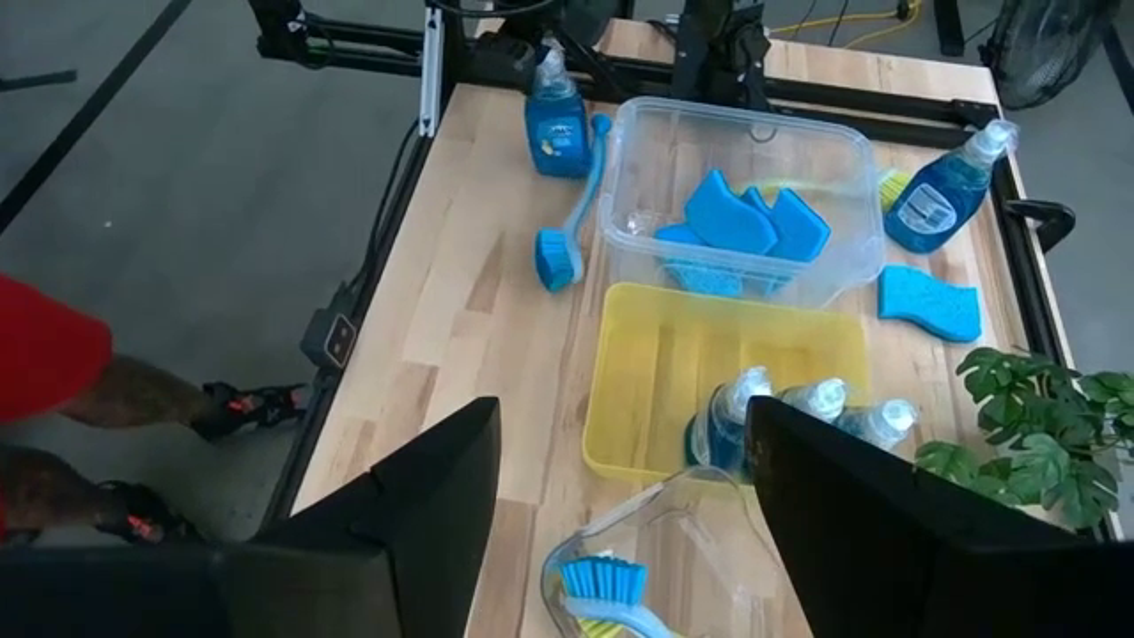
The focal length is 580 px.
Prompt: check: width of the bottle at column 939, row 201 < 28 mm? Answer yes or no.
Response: No.

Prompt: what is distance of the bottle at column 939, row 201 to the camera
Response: About 618 mm.

